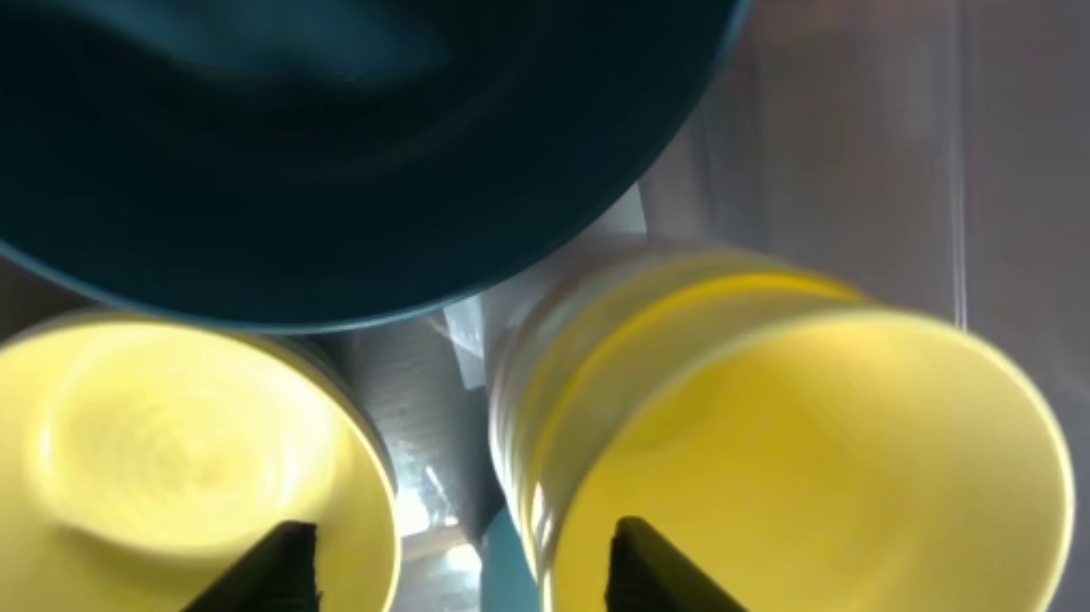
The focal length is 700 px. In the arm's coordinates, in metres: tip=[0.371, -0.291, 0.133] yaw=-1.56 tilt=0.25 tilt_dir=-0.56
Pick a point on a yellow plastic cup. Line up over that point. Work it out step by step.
Yellow plastic cup: at (110, 456)
Going straight down, the gripper lands at: (386, 306)
Error right in the image ≈ -0.084 m
Error up in the image ≈ -0.039 m
Image right, in the arm's axes = (cos(yaw), sin(yaw)) = (cos(-1.56), sin(-1.56)) = (0.011, -1.000)
Image up, in the arm's axes = (-sin(yaw), cos(yaw)) = (1.000, 0.011)
Move = error right × image right + error up × image up = -0.084 × (0.011, -1.000) + (-0.039) × (1.000, 0.011) = (-0.040, 0.084) m
Goal = tip + move = (0.371, -0.291) + (-0.040, 0.084) = (0.331, -0.207) m
Distance to move = √((-0.040)² + 0.084²) = 0.093 m
Already lined up (within 0.02 m)? 0.093 ≥ 0.02, so no
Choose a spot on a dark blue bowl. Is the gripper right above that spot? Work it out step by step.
Dark blue bowl: at (223, 212)
Going straight down, the gripper lands at: (386, 306)
Error right in the image ≈ -0.040 m
Error up in the image ≈ 0.038 m
Image right, in the arm's axes = (cos(yaw), sin(yaw)) = (cos(-1.56), sin(-1.56)) = (0.011, -1.000)
Image up, in the arm's axes = (-sin(yaw), cos(yaw)) = (1.000, 0.011)
Move = error right × image right + error up × image up = -0.040 × (0.011, -1.000) + 0.038 × (1.000, 0.011) = (0.038, 0.040) m
Goal = tip + move = (0.371, -0.291) + (0.038, 0.040) = (0.409, -0.251) m
Distance to move = √(0.038² + 0.040²) = 0.055 m
Lined up (within 0.02 m)? 0.055 ≥ 0.02, so no
